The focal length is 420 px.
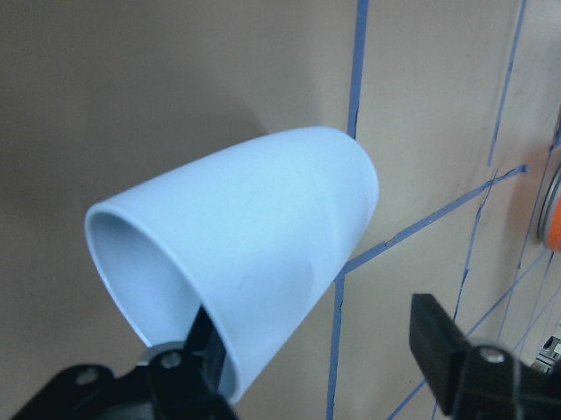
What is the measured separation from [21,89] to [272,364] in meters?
0.209

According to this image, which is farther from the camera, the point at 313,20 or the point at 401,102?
the point at 401,102

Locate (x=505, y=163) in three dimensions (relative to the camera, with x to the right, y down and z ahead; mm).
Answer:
(256, -53, 470)

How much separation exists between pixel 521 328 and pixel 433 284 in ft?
1.886

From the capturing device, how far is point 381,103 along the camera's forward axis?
26.6cm

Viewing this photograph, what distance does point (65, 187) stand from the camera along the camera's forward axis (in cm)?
14.9

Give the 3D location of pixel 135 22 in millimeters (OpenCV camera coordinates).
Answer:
(-51, -66, 148)

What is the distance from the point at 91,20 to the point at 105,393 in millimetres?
115

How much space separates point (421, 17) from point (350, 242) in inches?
6.87

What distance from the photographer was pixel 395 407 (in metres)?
0.461

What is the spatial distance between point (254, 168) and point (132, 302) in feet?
0.235

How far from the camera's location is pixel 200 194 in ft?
0.425

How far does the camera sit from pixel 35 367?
0.529ft

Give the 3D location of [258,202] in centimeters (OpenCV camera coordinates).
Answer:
(-0.7, -0.2, 13.6)

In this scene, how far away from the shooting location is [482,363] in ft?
0.332

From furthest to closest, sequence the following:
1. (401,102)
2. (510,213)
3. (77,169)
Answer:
(510,213) > (401,102) > (77,169)

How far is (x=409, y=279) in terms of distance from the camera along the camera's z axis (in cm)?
38.2

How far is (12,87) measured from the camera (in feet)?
0.424

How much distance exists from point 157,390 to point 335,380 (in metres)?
0.274

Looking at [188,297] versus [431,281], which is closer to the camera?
[188,297]

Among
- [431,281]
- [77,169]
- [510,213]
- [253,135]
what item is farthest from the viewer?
[510,213]

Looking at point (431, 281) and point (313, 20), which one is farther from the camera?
point (431, 281)

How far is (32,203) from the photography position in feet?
0.469
